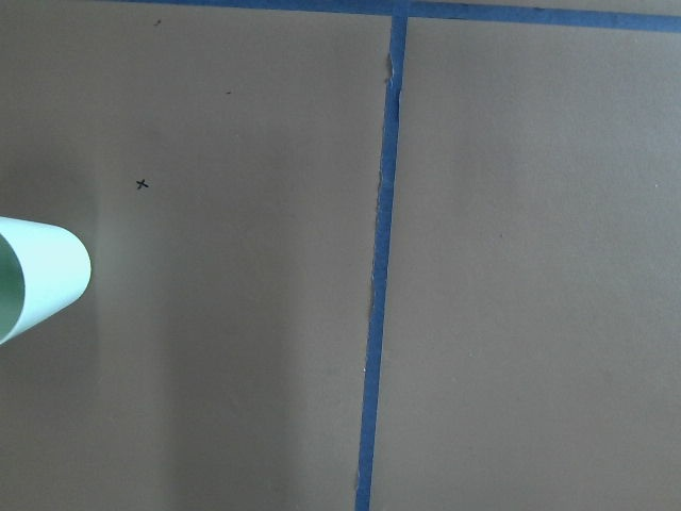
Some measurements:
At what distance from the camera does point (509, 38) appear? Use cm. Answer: Approximately 31.9 cm.
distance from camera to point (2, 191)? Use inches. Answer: About 13.2 in from the camera.
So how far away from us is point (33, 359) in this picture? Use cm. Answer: Looks like 34.5 cm.
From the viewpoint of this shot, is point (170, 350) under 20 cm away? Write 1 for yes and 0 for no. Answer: 0
